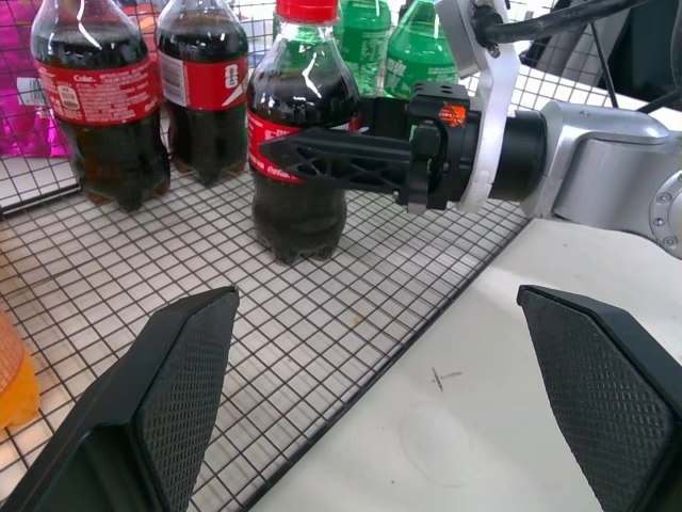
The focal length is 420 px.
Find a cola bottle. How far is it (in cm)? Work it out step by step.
Position in the image: (100, 85)
Edges: (55, 116), (155, 83)
Apparent size = √((155 - 55)² + (116 - 83)²) = 105 px
Actual size ≈ 6.0 cm
Distance from the camera = focal length × actual size / apparent size = 420 × 6.0 / 105 = 24.0 cm
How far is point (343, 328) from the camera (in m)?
0.25
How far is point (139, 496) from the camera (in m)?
0.06
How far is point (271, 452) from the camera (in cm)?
19.0
